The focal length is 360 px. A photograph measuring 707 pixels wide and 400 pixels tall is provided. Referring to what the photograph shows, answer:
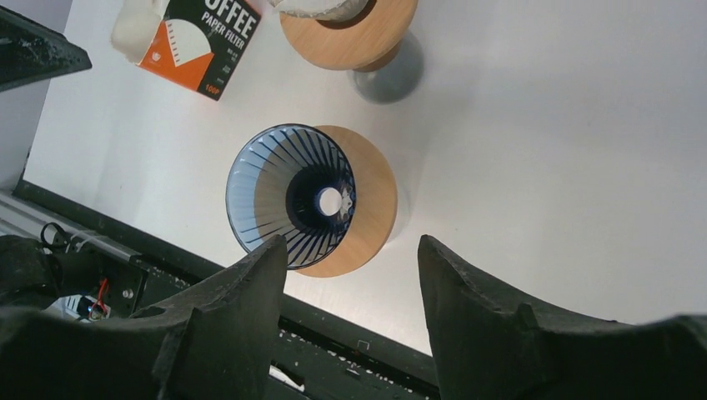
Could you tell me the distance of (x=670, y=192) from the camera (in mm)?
327

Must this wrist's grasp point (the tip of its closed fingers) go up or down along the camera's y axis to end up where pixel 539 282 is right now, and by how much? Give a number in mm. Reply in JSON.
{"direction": "down", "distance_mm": 66}

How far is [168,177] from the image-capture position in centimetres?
52.1

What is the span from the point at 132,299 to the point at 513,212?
1.714 ft

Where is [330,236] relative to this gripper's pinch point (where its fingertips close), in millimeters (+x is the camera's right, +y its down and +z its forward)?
(-17, 9, 113)

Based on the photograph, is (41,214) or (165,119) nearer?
(165,119)

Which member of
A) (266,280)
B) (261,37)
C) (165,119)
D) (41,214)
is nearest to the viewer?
(266,280)

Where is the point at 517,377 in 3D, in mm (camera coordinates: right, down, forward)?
(27, 30, 61)

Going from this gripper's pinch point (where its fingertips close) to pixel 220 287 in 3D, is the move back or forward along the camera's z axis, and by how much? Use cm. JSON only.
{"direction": "back", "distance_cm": 6.0}

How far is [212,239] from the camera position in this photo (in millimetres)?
489

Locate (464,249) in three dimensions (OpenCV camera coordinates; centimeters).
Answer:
(11.5, 5.2, 38.2)

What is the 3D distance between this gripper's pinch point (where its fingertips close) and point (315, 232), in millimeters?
131

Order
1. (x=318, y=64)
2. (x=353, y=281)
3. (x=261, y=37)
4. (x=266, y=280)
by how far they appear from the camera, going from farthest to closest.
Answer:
(x=261, y=37)
(x=353, y=281)
(x=318, y=64)
(x=266, y=280)

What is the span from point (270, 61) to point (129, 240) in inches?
13.52

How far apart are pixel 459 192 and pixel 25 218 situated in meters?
0.711

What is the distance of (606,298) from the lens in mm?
336

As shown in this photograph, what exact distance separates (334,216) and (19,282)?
402mm

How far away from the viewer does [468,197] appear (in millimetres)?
385

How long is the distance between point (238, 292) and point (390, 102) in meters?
0.366

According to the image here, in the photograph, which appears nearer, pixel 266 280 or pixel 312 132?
pixel 266 280

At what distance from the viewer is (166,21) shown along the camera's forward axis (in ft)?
1.245

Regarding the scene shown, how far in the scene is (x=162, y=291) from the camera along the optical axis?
0.507m

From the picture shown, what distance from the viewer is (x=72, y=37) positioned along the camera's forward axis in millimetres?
612

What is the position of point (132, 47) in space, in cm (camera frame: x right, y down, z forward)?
(-23.9, -16.3, 38.0)

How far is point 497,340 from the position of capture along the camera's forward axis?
0.068m

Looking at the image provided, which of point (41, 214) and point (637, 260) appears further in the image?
point (41, 214)

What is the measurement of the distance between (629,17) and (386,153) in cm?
27.4
